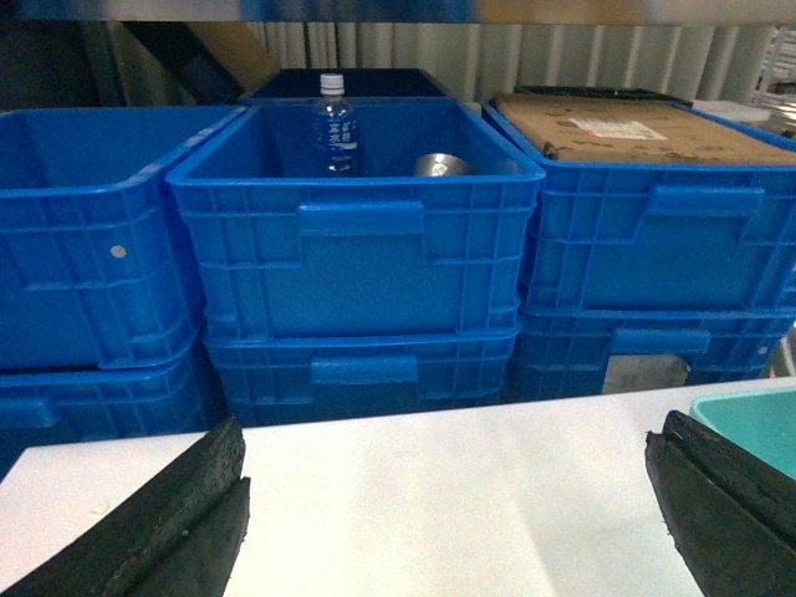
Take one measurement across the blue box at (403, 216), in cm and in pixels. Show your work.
Physical size ≈ 29.1 cm
Edge pixels: (187, 223), (531, 212)
Size in pixels = √((531 - 187)² + (223 - 212)²) = 344 px
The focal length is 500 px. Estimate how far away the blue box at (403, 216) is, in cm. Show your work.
Depth = focal length × physical size / size in pixels = 500 × 29.1 / 344 = 42.3 cm
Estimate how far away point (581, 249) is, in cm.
49.9
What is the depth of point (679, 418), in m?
0.10
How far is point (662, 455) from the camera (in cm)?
10.0
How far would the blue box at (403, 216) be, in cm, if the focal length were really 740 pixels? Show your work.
Depth = focal length × physical size / size in pixels = 740 × 29.1 / 344 = 62.6 cm
